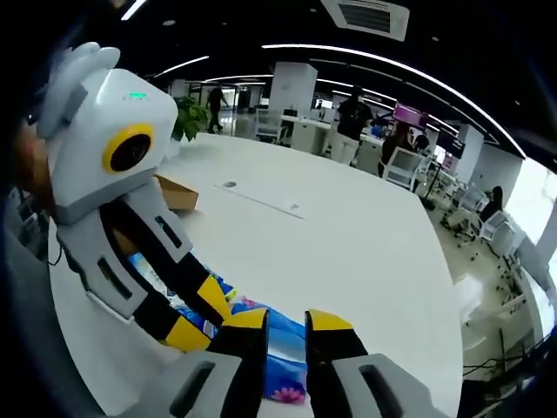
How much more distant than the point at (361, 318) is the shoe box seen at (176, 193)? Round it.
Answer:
about 7 cm
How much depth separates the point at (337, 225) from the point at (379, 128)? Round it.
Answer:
about 388 cm
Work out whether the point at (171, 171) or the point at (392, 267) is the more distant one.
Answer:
the point at (171, 171)
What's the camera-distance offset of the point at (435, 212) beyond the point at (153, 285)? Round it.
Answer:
about 267 cm
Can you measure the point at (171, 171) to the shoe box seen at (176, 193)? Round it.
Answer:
about 35 cm
